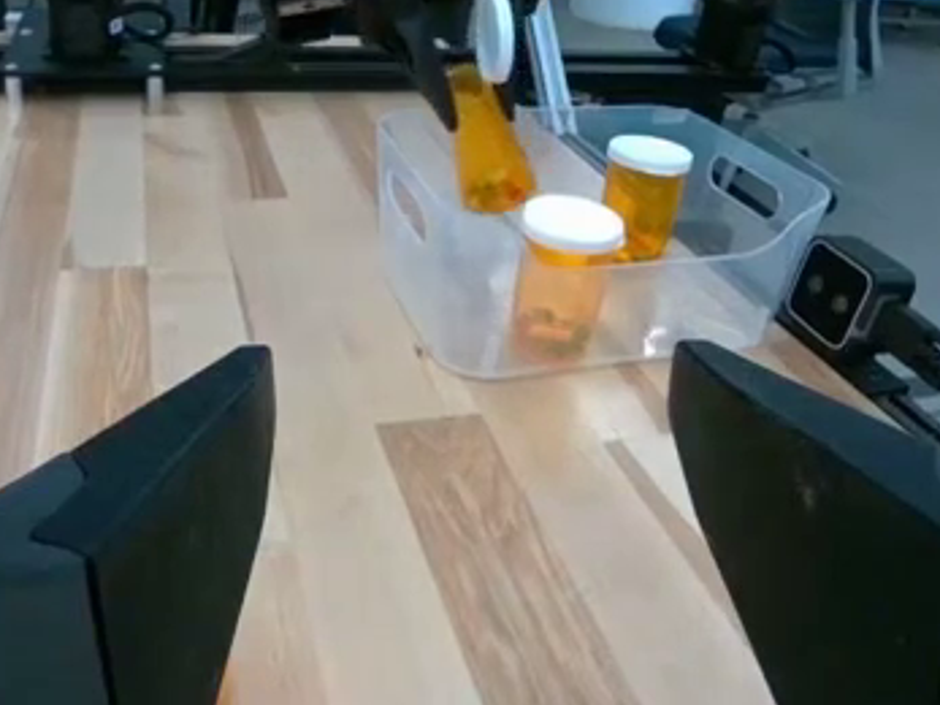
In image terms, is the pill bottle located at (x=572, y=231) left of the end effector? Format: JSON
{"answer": false}
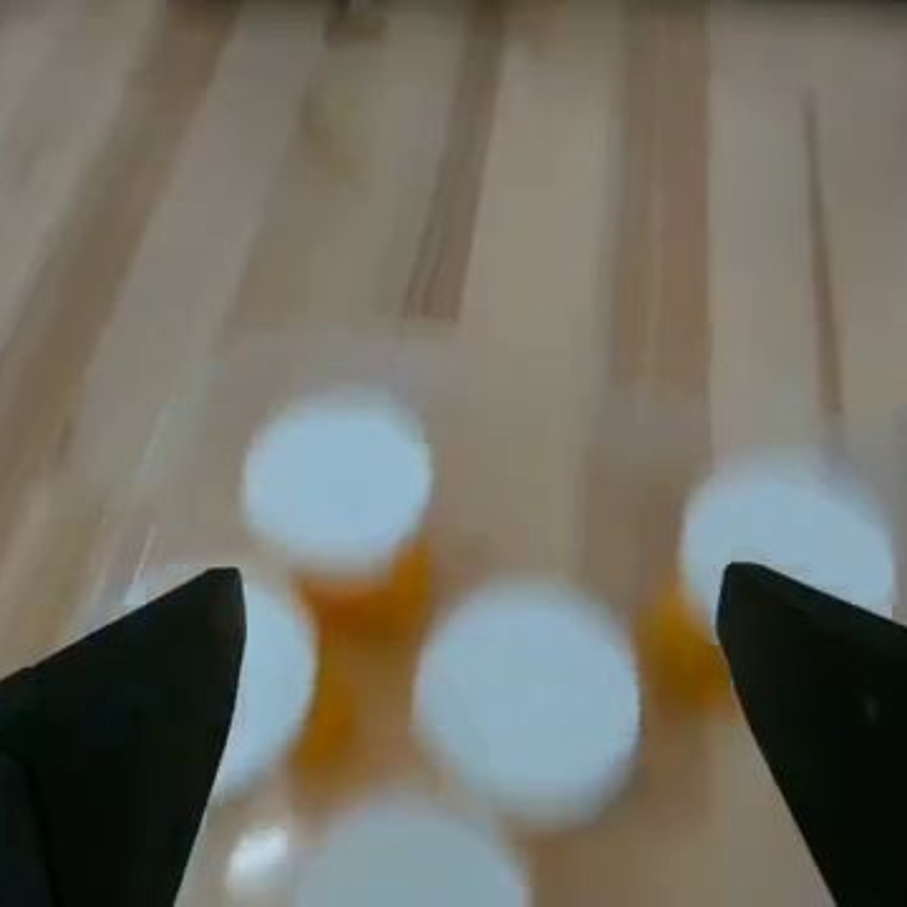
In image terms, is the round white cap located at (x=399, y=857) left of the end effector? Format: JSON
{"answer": true}
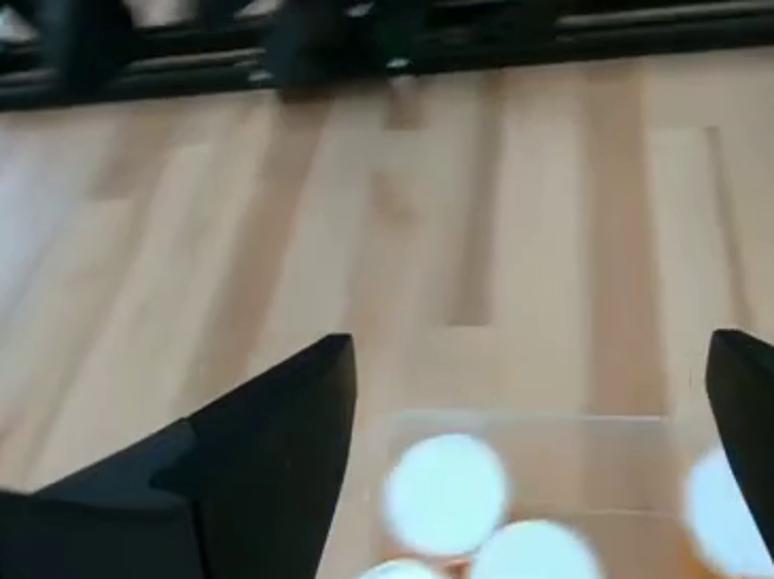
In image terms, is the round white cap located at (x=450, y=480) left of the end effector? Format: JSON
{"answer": true}
